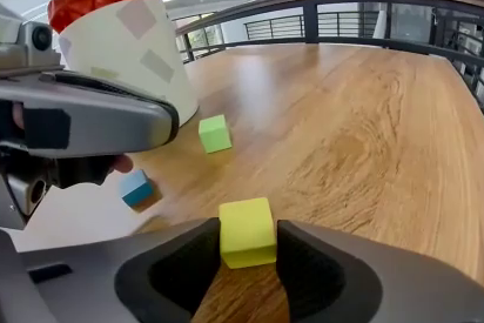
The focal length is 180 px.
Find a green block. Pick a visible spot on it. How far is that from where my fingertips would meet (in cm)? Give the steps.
Where the fingertips would meet: pixel (239, 220), depth: about 10.7 cm
Green block: pixel (214, 133), depth: about 18.8 cm
Ahead = object depth - fingertip depth = 18.8 - 10.7 = 8.1 cm
Right of the fingertips: about -3.2 cm
Down from the fingertips: about -5.7 cm
Total distance = sqrt(ahead^2 + right^2 + down^2) = sqrt(8.1^2 + (-3.2)^2 + (-5.7)^2) = 10.4 cm
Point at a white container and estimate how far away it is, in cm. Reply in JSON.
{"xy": [126, 42], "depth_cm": 18.3}
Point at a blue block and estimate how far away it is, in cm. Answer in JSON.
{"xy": [135, 187], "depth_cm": 15.9}
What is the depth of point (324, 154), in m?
0.170
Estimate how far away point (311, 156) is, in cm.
17.1
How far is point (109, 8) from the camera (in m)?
0.151
